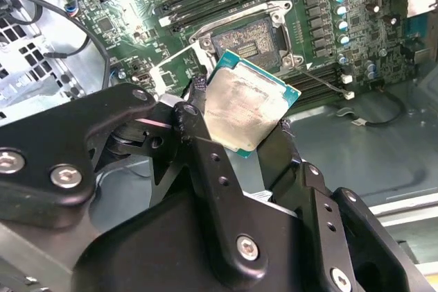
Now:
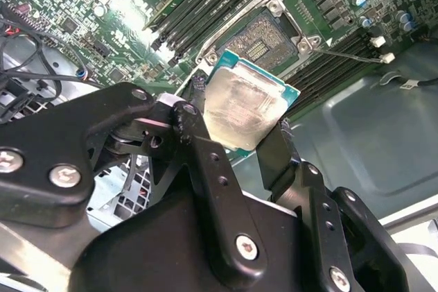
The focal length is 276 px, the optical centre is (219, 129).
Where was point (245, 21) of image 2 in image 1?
[247, 20]
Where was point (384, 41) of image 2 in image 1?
[351, 80]
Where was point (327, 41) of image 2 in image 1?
[307, 64]
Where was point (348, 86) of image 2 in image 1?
[309, 109]
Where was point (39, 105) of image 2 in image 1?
[7, 24]
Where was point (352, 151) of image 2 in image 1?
hidden
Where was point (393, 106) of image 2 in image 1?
[342, 135]
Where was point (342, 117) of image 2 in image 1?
[299, 133]
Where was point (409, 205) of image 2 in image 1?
hidden
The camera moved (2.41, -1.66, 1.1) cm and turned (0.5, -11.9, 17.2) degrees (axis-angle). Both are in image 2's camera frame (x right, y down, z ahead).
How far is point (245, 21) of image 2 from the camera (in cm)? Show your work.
Match in image 1: (247, 20)
Lens distortion: small
Without the rotation = (247, 20) rotated by (-0.5, 11.9, -17.2) degrees = (271, 7)
Disparity in x = 271 - 245 = 26 px
Pixels from centre = 271 - 219 = 52 px
Depth = (focal length × move right - pixels from centre × move ahead) / disparity = (276 × 2.41 - 52 × 1.1) / 26 = (665.16 - 57.2) / 26 = 607.96 / 26 = 23.4 cm
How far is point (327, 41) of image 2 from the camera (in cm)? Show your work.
Match in image 1: (307, 64)
Lens distortion: small
Without the rotation = (307, 64) rotated by (-0.5, 11.9, -17.2) degrees = (348, 27)
Disparity in x = 348 - 327 = 21 px
Pixels from centre = 348 - 219 = 129 px
Depth = (focal length × move right - pixels from centre × move ahead) / disparity = (276 × 2.41 - 129 × 1.1) / 21 = (665.16 - 141.9) / 21 = 523.26 / 21 = 24.9 cm
